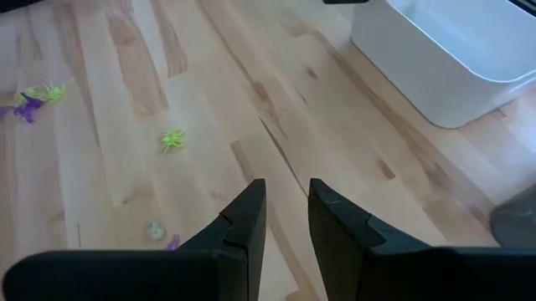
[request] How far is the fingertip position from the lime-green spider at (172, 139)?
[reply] roughly 22.4 cm
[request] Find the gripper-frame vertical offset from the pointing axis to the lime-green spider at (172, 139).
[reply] down by 3.9 cm
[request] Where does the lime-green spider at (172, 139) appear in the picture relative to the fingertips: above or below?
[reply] above
